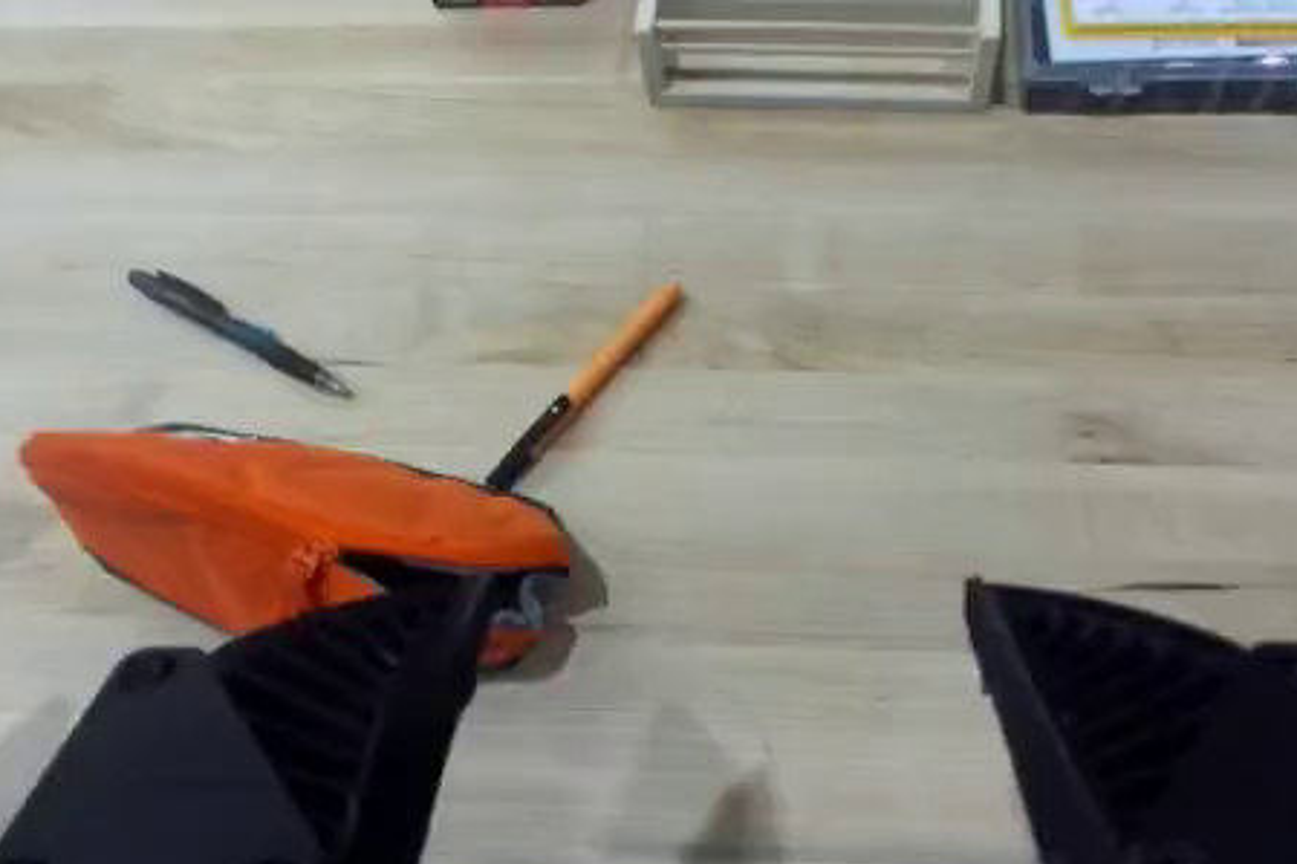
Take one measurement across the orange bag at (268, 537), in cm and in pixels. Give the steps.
Real size ~ 20.6 cm
Edge pixels: (57, 504), (544, 582)
Apparent size = sqrt((544 - 57)**2 + (582 - 504)**2) = 493 px
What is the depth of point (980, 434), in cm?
49.3
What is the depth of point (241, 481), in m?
0.407
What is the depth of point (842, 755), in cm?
44.0
